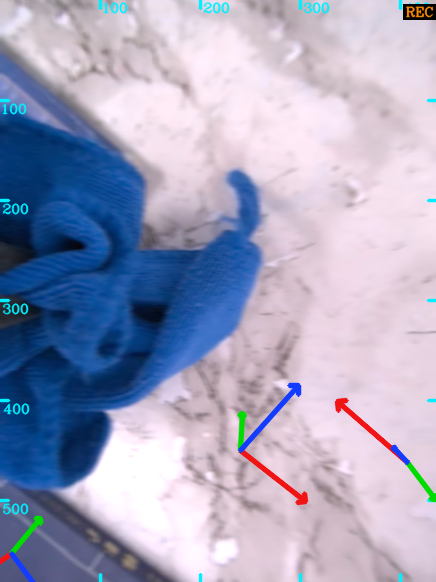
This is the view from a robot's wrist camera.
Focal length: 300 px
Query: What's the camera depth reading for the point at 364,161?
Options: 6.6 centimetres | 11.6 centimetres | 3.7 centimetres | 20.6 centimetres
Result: 11.6 centimetres
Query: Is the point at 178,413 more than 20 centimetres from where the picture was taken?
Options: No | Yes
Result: No
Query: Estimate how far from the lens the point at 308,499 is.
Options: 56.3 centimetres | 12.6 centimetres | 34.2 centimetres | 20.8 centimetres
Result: 12.6 centimetres
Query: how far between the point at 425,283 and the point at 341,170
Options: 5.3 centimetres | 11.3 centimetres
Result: 5.3 centimetres
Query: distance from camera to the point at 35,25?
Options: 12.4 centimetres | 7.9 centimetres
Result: 12.4 centimetres
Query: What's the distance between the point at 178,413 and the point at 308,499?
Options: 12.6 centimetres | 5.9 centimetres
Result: 5.9 centimetres
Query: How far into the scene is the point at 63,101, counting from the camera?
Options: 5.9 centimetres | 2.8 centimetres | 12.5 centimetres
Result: 12.5 centimetres
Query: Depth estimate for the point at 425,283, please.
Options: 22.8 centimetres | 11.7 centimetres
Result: 11.7 centimetres
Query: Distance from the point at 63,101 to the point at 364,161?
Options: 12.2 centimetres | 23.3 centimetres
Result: 12.2 centimetres
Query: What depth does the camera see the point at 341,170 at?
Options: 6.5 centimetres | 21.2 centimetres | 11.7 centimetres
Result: 11.7 centimetres
